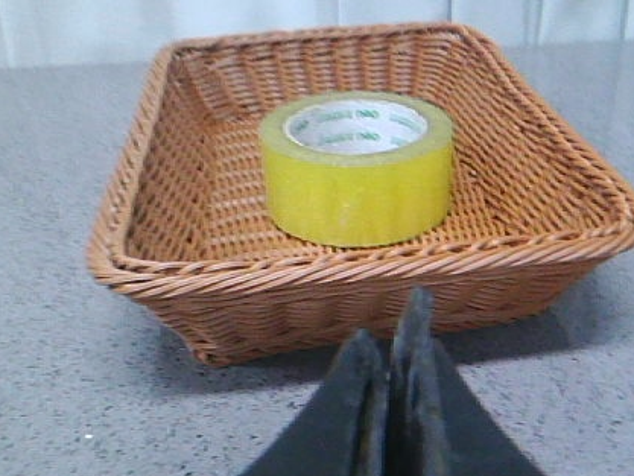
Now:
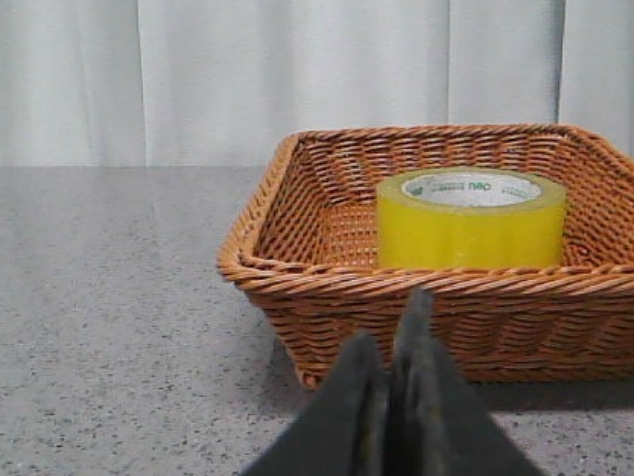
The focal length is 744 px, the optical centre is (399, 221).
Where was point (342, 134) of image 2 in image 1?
[221, 42]
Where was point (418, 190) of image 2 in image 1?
[303, 125]
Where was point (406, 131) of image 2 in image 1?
[291, 36]
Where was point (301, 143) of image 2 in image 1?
[177, 55]
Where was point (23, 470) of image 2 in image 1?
out of view
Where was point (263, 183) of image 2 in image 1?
[136, 127]
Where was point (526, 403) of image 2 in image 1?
hidden
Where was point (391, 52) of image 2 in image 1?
out of view
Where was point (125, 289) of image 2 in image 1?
out of view
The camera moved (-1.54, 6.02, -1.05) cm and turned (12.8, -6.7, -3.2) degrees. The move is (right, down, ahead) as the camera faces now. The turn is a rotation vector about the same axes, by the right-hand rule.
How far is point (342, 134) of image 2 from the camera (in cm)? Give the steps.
Same point in image 1: (221, 42)
Lens distortion: small
With the camera's turn undone = (221, 42) rotated by (-12.8, 6.7, 3.2) degrees = (320, 207)
Disparity in y = 207 - 134 = 73 px
Pixels from centre = 207 - 221 = -14 px
Depth = (focal length × move down - pixels from centre × move ahead) / disparity = (744 × 6.02 - (-14) × (-1.05)) / 73 = (4478.88 - 14.7) / 73 = 4464.18 / 73 = 61.2 cm
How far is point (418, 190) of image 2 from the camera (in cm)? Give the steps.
Same point in image 1: (303, 125)
Lens distortion: small
With the camera's turn undone = (303, 125) rotated by (-12.8, 6.7, 3.2) degrees = (392, 289)
Disparity in y = 289 - 190 = 99 px
Pixels from centre = 289 - 221 = 68 px
Depth = (focal length × move down - pixels from centre × move ahead) / disparity = (744 × 6.02 - 68 × (-1.05)) / 99 = (4478.88 - (-71.4)) / 99 = 4550.28 / 99 = 46.0 cm
